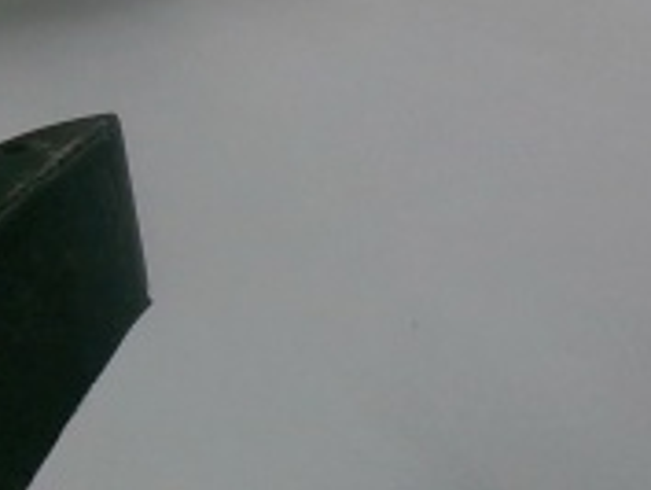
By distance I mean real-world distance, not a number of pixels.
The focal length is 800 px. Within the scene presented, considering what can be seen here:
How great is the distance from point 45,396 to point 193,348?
0.143m

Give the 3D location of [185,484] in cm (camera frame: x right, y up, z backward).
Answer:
(-2.9, -5.3, -19.4)

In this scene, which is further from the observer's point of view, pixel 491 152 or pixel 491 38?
pixel 491 38

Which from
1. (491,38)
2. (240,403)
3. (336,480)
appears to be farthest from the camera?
(491,38)

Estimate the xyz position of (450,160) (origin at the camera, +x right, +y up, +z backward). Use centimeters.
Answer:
(4.2, 2.8, -26.5)

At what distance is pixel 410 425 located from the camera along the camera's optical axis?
0.191 m

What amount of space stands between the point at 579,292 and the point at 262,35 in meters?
0.205

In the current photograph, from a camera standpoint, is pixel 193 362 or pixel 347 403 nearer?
pixel 347 403

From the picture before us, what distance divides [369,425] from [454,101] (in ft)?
0.461

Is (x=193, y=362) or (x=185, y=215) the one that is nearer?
(x=193, y=362)

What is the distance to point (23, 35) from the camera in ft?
1.301

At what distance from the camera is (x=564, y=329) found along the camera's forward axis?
0.201 metres

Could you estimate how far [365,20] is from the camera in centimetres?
35.3

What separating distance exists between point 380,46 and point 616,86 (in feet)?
0.336

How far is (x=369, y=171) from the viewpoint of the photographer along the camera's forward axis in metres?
0.269

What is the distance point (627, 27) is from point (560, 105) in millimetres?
66

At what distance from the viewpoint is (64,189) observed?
0.084 meters

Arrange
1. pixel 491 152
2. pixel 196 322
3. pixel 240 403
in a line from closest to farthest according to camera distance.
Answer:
pixel 240 403 < pixel 196 322 < pixel 491 152

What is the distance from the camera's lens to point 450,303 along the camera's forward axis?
8.51 inches

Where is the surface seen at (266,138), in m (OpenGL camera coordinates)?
(-0.020, 0.039, -0.294)

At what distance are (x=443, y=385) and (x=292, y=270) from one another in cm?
6.3

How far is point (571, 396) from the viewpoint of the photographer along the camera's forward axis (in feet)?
0.609

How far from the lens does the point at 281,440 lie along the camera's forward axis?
0.196 metres
